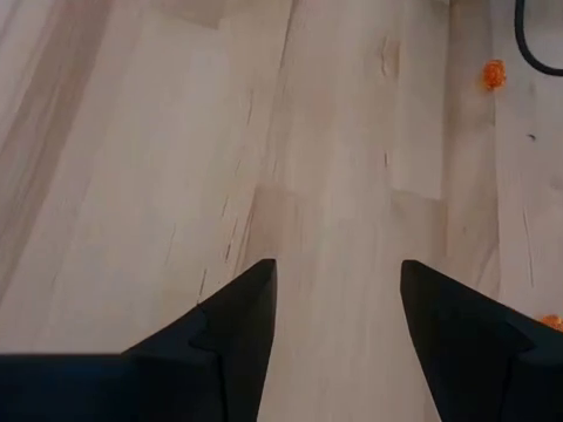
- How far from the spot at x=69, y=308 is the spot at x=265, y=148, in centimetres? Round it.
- 14 cm.
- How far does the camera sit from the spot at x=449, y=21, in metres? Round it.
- 0.32 m.
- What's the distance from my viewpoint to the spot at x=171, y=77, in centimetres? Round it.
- 25 cm.
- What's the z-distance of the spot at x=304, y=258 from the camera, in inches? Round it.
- 9 in.
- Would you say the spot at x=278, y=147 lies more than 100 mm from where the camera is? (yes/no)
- Yes.
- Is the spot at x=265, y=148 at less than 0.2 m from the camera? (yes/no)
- No.
